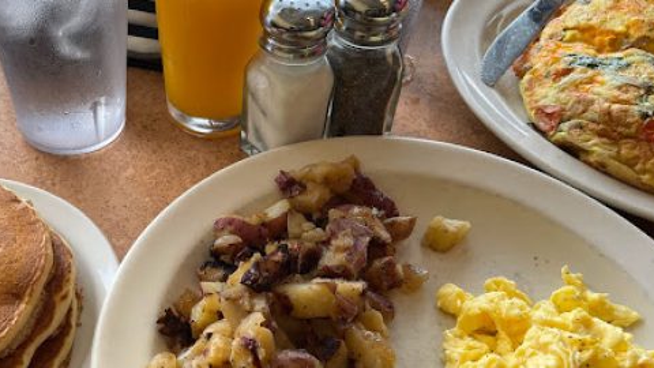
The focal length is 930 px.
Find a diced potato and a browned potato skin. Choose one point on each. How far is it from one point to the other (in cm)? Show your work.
Diced potato: pixel (320, 296), depth ≈ 38.1 cm
Browned potato skin: pixel (323, 183), depth ≈ 43.8 cm
Offset in the image plane ≈ 4.7 cm
Depth offset = 43.8 − 38.1 = 5.7 cm
Distance = √(offset in the image plane² + depth offset²) = √(4.7² + 5.7²) = 7.4 cm
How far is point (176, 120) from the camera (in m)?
0.527
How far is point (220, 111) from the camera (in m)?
0.508
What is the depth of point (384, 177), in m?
0.462
